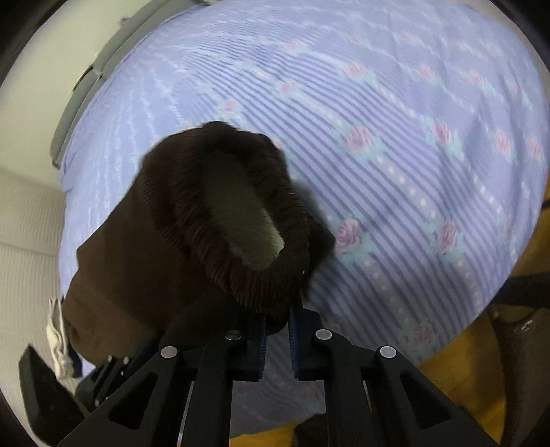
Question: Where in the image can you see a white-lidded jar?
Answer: can't see any white-lidded jar

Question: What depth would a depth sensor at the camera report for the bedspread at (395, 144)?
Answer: 11.3 cm

